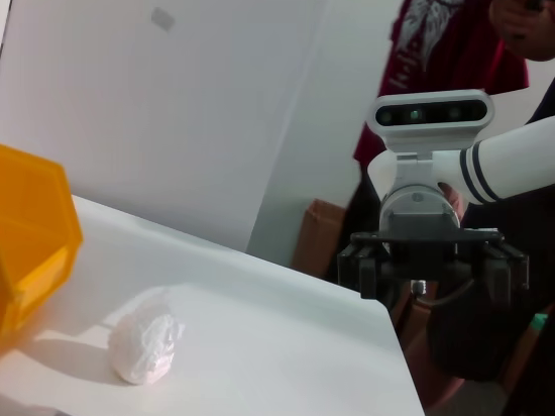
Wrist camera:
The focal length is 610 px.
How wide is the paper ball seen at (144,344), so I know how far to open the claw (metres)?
Just about 0.065 metres.
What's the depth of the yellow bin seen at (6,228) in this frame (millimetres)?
I'd say 537 millimetres.
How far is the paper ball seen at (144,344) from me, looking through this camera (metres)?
Maybe 0.476 metres.
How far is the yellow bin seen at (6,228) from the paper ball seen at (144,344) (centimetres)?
It comes to 16.6 centimetres.
